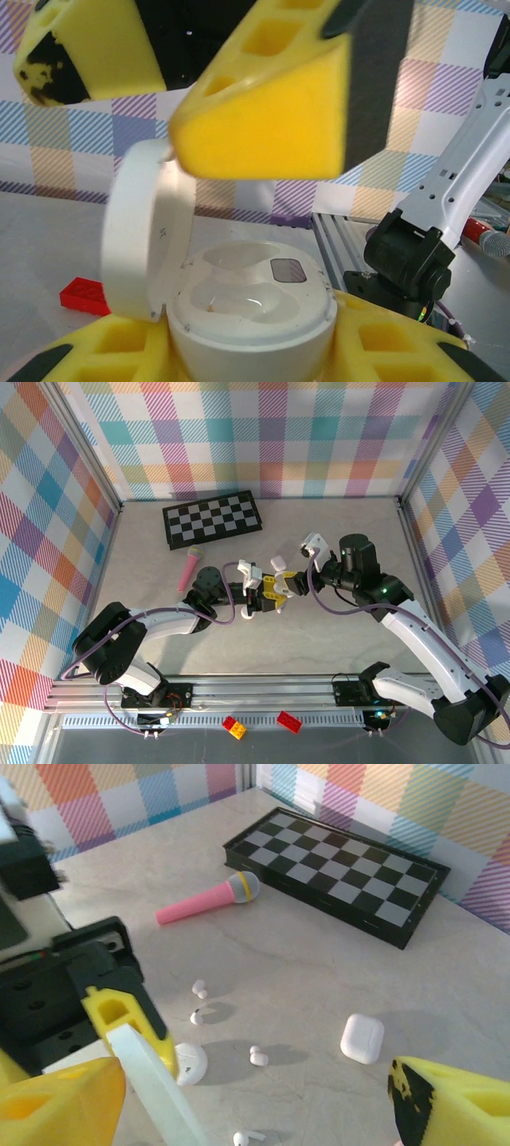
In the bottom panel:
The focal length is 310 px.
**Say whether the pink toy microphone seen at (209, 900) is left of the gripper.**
Yes.

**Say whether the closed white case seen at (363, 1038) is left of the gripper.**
No.

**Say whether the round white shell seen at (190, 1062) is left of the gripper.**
Yes.

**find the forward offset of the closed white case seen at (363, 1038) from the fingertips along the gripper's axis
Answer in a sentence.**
Projected onto the approach axis, the distance from the fingertips to the closed white case seen at (363, 1038) comes to 8.7 in.

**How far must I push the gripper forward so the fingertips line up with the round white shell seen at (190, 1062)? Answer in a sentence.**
Depth-wise, along the approach, the round white shell seen at (190, 1062) lies in front of the fingers by 7.7 in.

